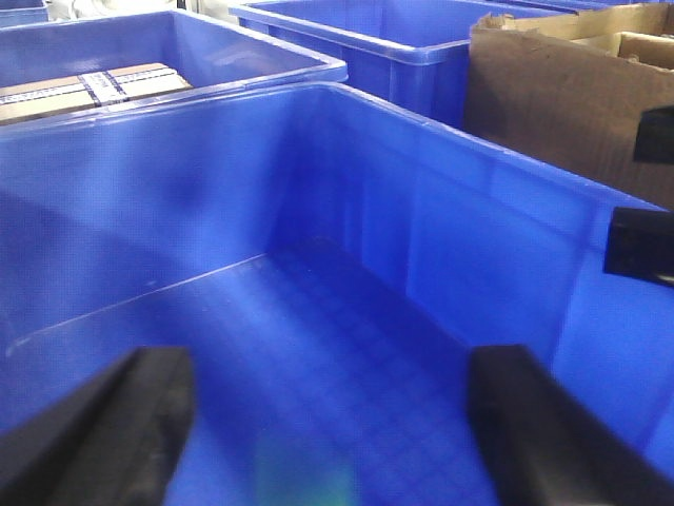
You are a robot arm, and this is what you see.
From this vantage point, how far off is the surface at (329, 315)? 0.432m.
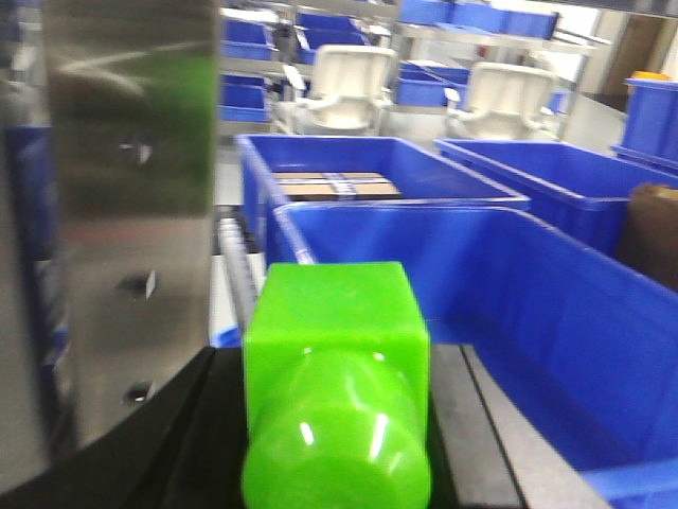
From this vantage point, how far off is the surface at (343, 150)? 0.984m.
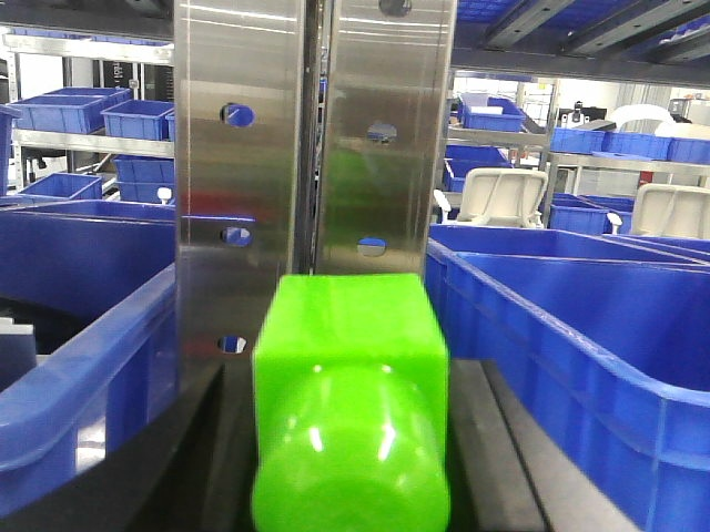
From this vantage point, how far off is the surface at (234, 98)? 0.205m.
